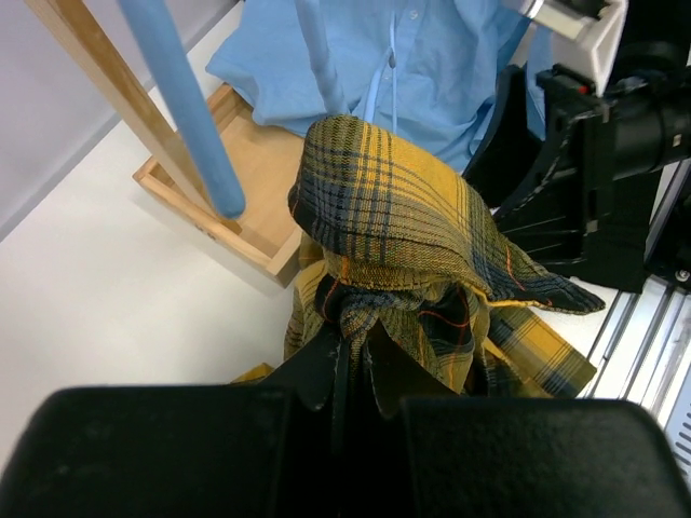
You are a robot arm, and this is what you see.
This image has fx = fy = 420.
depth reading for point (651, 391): 43.8 cm
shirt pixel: (390, 217)
